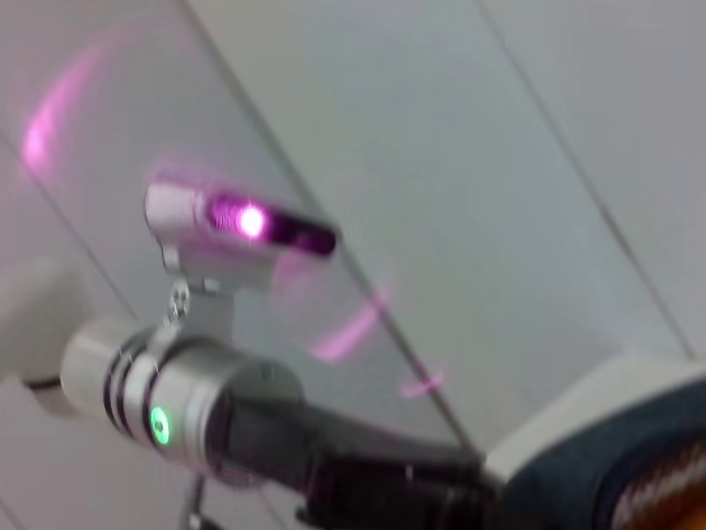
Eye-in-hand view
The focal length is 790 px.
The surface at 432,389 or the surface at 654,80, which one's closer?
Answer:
The surface at 654,80.
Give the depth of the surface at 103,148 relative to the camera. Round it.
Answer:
125 cm.
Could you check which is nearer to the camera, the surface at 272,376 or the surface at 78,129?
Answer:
The surface at 272,376.
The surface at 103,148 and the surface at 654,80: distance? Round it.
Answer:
95 cm.
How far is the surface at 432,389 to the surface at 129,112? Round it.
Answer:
65 cm.
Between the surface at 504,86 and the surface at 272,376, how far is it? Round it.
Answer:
37 cm.
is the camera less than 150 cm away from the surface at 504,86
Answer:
Yes.
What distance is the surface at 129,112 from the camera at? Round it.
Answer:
125 cm.
